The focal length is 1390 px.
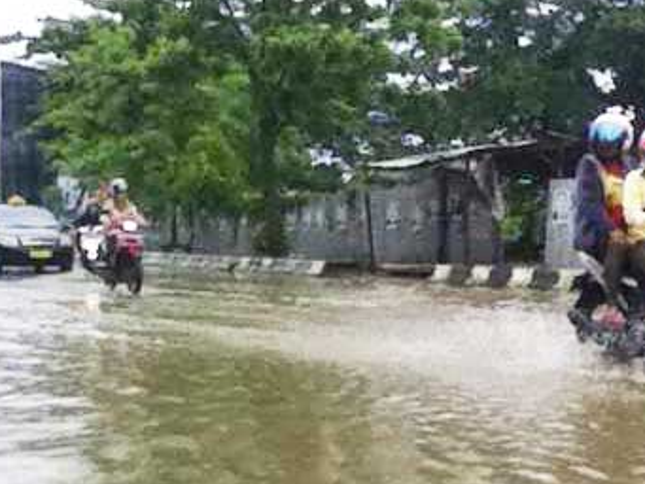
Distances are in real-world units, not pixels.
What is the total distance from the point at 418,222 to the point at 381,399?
81.7ft

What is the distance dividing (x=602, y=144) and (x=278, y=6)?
2351 centimetres

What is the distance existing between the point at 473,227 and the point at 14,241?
33.7 ft

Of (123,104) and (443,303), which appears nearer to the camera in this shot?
(443,303)

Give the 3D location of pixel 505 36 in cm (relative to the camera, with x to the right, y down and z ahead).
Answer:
(468, -524, 3535)

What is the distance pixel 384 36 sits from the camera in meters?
31.9

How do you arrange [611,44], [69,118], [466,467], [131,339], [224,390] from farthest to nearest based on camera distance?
[69,118] → [611,44] → [131,339] → [224,390] → [466,467]

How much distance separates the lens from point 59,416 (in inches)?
287

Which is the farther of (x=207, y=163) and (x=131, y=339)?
(x=207, y=163)

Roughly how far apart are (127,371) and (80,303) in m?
7.60

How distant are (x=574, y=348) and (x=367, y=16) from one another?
73.0 feet

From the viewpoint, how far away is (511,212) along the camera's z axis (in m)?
32.2

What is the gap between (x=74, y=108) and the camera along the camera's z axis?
1577 inches

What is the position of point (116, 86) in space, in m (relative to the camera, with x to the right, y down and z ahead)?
(-5.07, -3.84, 34.65)

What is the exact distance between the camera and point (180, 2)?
32.4 meters

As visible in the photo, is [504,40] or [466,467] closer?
[466,467]

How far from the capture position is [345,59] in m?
31.0

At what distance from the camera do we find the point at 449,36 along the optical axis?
3173 centimetres

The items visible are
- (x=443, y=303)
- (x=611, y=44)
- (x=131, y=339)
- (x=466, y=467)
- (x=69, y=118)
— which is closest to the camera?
(x=466, y=467)

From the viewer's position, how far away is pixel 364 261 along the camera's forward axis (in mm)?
33588

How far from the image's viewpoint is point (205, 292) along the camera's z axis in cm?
2054

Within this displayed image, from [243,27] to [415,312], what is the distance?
1779cm

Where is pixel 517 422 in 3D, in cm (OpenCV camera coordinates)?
(99, 92, 700)
